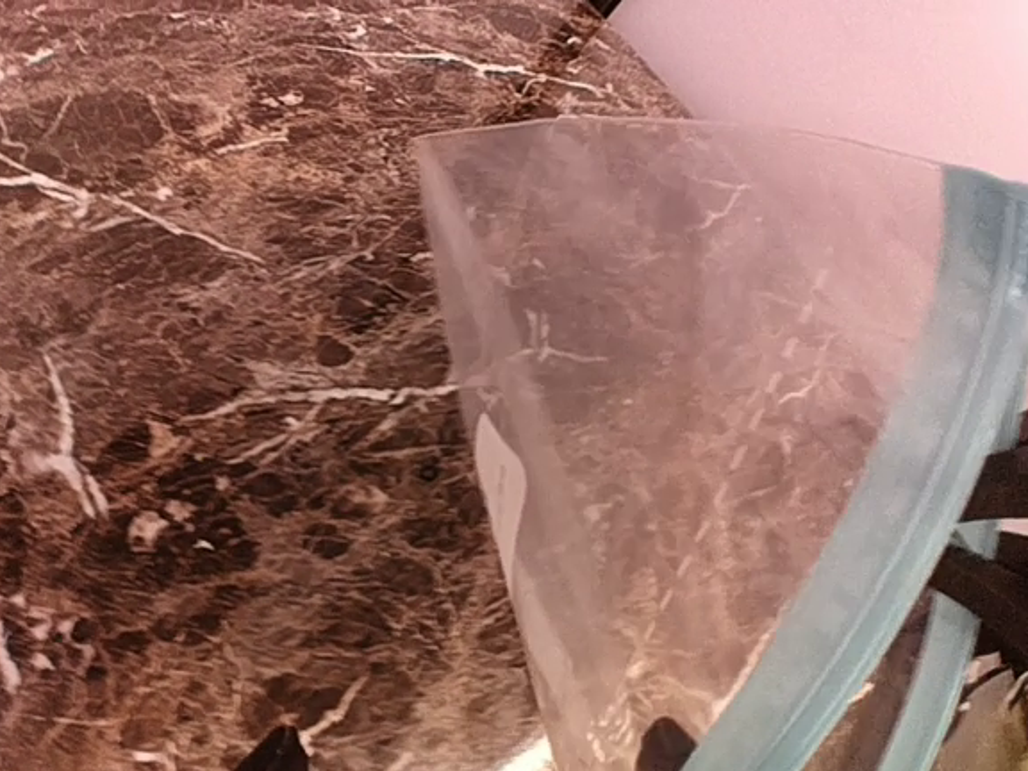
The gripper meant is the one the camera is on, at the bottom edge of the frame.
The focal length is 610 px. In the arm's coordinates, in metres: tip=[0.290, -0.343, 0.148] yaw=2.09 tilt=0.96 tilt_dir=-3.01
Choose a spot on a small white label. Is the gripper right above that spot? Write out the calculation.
Small white label: pixel (489, 454)
Spot straight below the gripper: (300, 721)
Error right in the picture ≈ 0.079 m
Error up in the picture ≈ 0.120 m
Picture right, in the arm's axes = (cos(yaw), sin(yaw)) = (cos(2.09), sin(2.09)) = (-0.496, 0.868)
Picture up, in the arm's axes = (-sin(yaw), cos(yaw)) = (-0.868, -0.496)
Move = error right * picture right + error up * picture up = 0.079 * (-0.496, 0.868) + 0.120 * (-0.868, -0.496) = (-0.143, 0.009) m
Target = tip + move = (0.290, -0.343) + (-0.143, 0.009) = (0.147, -0.334) m
Distance to move = sqrt((-0.143)^2 + 0.009^2) = 0.143 m
Lined up (within 0.02 m)? 0.143 >= 0.02, so no
